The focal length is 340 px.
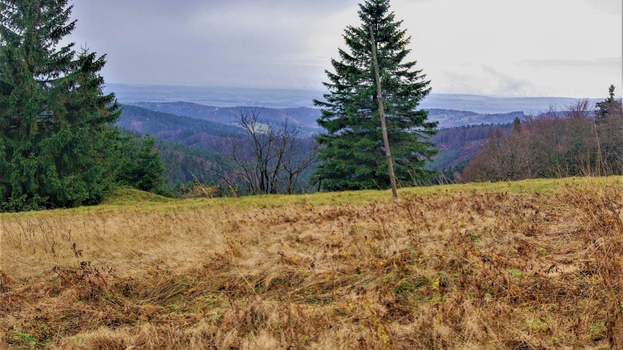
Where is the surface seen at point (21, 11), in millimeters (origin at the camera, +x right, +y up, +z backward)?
(-15946, 8962, -18812)

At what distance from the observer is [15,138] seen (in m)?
19.0

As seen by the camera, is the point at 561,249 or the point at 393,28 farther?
the point at 393,28

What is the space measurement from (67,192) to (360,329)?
2139 cm

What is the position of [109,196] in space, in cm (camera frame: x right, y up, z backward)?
(-1266, -133, -2153)

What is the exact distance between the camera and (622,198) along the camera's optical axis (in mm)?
5848

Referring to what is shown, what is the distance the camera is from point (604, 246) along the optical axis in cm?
370

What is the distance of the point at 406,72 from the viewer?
2298 cm

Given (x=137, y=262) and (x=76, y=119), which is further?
(x=76, y=119)

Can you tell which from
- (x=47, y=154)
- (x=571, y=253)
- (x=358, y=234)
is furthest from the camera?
(x=47, y=154)

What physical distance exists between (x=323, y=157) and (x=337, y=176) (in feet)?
5.42

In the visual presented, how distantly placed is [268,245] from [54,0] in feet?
74.2

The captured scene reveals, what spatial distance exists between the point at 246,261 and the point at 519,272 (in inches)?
135

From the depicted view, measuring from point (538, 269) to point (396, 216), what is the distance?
3.18 meters

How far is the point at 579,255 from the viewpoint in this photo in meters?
3.79

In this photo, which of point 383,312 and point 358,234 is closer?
point 383,312

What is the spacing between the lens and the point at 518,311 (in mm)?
2977

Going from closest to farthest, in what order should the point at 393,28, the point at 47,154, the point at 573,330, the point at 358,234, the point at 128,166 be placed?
the point at 573,330 < the point at 358,234 < the point at 47,154 < the point at 393,28 < the point at 128,166

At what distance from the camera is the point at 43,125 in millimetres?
19812

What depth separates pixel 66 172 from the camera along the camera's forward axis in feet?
66.2

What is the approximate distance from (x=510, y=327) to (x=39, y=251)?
811 cm

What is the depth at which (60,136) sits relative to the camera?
18.7 m

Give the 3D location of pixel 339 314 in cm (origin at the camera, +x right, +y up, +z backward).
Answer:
(28, -139, -342)
